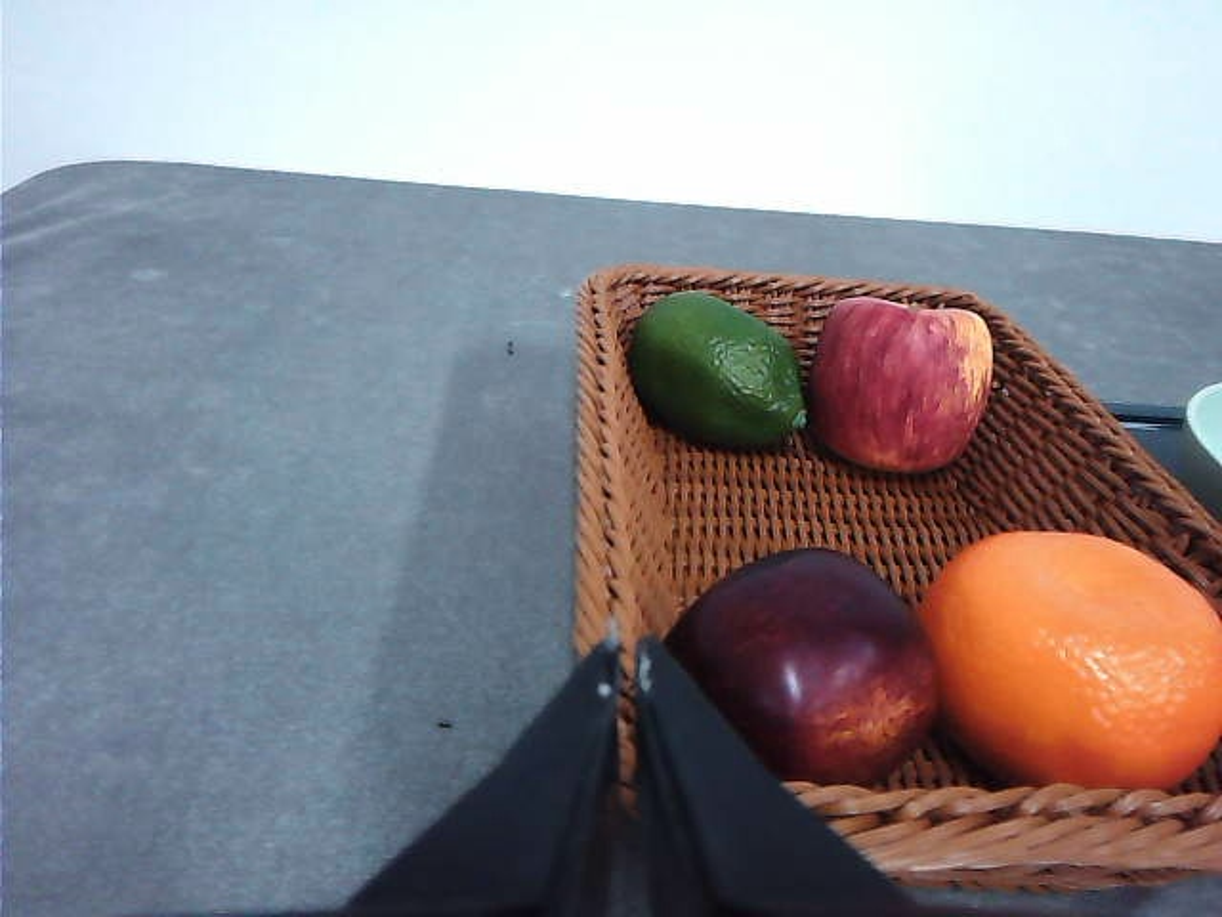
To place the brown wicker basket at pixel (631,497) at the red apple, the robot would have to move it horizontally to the right in the image.
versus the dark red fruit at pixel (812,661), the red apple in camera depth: farther
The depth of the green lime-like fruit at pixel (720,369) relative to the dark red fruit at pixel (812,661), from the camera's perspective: farther.
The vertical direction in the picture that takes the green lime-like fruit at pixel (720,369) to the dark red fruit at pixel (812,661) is down.
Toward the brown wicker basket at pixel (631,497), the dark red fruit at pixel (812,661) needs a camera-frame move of 4.2 centimeters left, 3.5 centimeters up and 6.0 centimeters forward.
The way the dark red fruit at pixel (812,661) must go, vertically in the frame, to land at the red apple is up.
